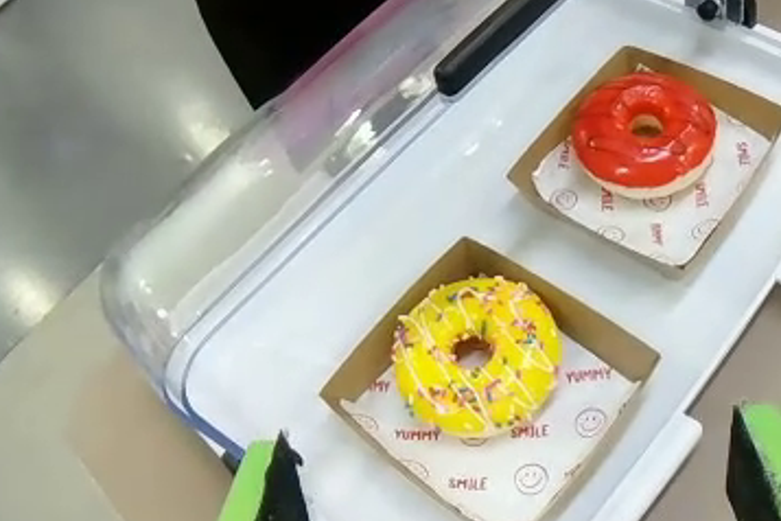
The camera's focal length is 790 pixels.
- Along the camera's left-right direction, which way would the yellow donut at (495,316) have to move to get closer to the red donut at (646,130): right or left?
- right
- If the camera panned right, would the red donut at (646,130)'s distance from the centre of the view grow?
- no
